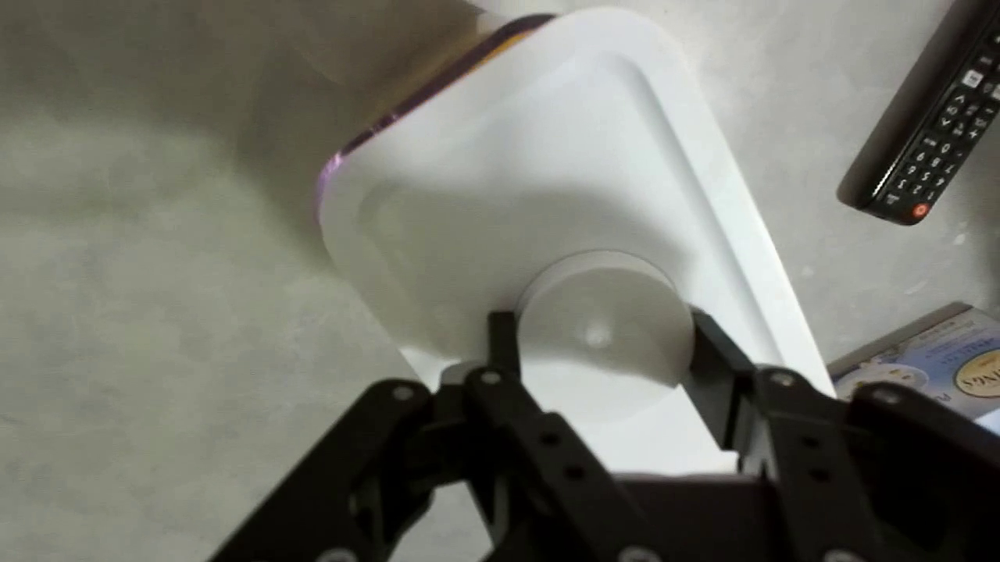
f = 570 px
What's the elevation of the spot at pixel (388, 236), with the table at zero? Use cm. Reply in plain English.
It's 17.0cm up.
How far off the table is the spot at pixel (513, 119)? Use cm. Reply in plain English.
It's 17.2cm up.
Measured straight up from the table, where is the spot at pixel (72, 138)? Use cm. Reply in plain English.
Its height is 0.0cm.
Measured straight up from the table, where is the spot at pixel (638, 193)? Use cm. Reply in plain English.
Its height is 17.7cm.
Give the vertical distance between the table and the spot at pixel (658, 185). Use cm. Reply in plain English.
It's 17.7cm up.
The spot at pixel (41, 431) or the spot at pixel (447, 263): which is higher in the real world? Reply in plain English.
It's the spot at pixel (447, 263).
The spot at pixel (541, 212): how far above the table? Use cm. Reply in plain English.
Its height is 17.4cm.
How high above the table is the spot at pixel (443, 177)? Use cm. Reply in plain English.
It's 17.1cm up.
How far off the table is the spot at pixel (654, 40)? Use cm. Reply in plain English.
Its height is 17.7cm.
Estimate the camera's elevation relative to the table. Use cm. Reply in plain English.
The camera is at 31.9cm.
